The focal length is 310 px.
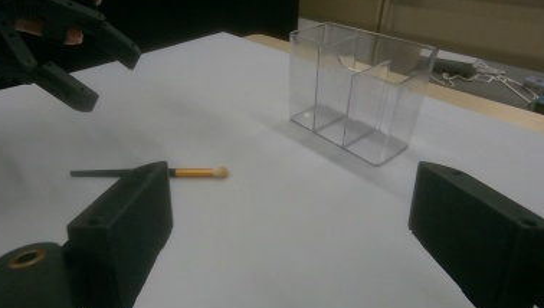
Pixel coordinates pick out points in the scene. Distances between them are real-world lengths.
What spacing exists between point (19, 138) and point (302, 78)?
33.4cm

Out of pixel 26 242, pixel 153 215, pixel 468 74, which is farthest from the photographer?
pixel 468 74

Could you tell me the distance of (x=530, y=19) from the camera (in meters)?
1.27

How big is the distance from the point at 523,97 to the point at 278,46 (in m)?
1.83

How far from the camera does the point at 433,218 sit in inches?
3.43

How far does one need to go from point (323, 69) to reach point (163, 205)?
245 mm

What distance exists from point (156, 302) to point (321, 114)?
22.9cm

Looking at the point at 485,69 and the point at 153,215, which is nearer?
the point at 153,215

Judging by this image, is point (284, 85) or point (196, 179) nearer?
point (196, 179)

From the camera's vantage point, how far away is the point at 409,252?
0.741 feet

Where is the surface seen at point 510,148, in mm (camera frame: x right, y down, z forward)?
(243, -5, 326)

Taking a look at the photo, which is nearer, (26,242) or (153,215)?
(153,215)

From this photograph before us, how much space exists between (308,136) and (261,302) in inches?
7.72

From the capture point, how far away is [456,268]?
81 mm

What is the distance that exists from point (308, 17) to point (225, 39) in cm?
147.2

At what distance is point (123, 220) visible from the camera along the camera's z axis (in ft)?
0.22

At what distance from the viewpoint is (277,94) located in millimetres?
434

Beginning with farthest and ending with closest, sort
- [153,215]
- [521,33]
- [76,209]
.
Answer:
[521,33] > [76,209] > [153,215]

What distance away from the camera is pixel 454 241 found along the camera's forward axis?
0.266 feet

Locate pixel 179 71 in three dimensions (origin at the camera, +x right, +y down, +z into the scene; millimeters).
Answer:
(-153, -136, 510)

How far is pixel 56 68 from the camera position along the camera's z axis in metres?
0.23

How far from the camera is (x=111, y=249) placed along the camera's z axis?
0.205 feet

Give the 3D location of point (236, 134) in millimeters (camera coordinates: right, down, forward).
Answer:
(-40, -22, 355)
